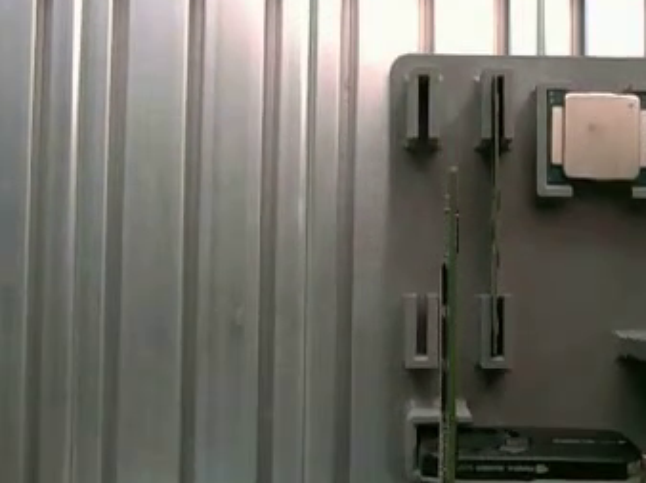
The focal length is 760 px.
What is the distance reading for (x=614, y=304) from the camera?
1.200 ft

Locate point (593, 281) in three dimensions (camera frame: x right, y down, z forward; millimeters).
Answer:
(137, 20, 368)

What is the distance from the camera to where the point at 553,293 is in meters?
0.369

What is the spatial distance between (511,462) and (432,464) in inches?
1.27

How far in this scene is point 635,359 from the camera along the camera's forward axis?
0.362 m

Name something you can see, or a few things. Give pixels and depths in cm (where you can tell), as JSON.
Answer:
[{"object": "ram", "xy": [453, 380]}, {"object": "holder", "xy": [566, 304], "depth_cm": 36.8}, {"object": "processor chip", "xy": [601, 136], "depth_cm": 36.1}]

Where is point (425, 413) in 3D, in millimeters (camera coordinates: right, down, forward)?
(47, 79, 340)

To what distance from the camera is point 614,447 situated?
1.006ft

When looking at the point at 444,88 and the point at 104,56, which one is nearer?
the point at 444,88

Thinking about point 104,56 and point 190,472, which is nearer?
point 190,472

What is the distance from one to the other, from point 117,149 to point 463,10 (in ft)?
0.637

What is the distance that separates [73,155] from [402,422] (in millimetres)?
218

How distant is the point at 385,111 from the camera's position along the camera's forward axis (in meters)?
0.393

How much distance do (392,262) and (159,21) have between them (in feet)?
0.575

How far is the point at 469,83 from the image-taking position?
0.385 metres

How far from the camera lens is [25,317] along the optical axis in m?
0.402

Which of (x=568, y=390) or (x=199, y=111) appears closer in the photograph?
(x=568, y=390)

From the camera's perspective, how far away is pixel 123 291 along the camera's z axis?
399 millimetres
